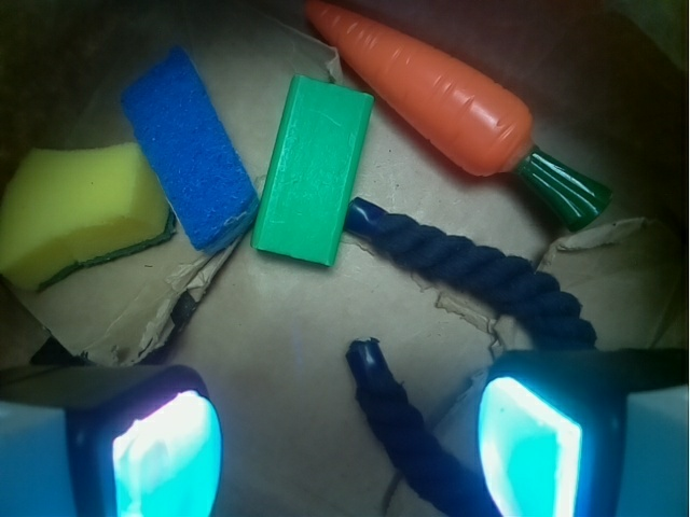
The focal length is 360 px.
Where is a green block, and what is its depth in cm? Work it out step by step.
Location: (313, 168)
Endpoints: (291, 257), (334, 84)
Apparent size = sqrt((334 - 291)**2 + (257 - 84)**2) = 178 px
True size ~ 6.2 cm
Depth = focal length * true size / apparent size = 360 * 6.2 / 178 = 12.5 cm
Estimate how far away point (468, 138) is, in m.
0.114
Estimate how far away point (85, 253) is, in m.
0.124
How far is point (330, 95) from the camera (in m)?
0.121
